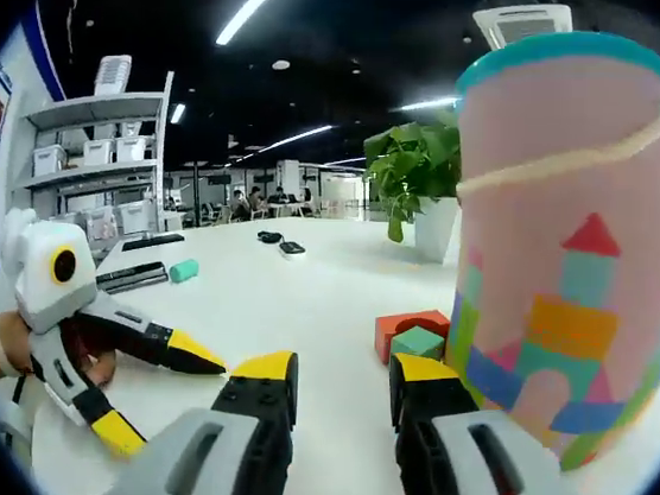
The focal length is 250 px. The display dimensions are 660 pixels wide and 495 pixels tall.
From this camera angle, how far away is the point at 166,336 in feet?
0.486

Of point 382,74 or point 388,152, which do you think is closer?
point 388,152

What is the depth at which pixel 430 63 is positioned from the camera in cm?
236.6

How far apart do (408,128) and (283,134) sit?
5233 millimetres

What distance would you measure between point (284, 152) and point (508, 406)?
19.323ft

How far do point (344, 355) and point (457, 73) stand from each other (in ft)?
12.316

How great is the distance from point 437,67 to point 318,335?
11.733 ft

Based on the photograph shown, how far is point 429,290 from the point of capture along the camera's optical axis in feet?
1.067

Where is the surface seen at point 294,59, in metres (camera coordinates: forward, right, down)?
(2.463, -0.453, -2.352)

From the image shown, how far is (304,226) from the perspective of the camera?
1.064 metres

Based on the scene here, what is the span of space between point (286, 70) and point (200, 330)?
353.6cm

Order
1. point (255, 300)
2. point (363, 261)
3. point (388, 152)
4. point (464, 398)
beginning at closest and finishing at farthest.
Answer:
point (464, 398)
point (255, 300)
point (388, 152)
point (363, 261)

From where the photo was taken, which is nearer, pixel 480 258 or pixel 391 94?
pixel 480 258

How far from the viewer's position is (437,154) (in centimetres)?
33.8

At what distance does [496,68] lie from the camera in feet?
0.229

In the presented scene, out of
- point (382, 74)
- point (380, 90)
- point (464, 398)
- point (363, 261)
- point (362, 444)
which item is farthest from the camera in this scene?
point (380, 90)

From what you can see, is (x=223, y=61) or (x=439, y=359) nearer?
(x=439, y=359)

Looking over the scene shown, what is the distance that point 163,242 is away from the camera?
805 mm

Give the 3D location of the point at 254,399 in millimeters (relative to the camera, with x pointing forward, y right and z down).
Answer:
(66, -24, 48)

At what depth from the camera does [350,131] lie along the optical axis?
5.060 meters

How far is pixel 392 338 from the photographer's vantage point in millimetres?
168

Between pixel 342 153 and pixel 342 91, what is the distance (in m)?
1.894

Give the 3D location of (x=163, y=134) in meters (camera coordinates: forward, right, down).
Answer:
(1.442, -1.274, -0.850)
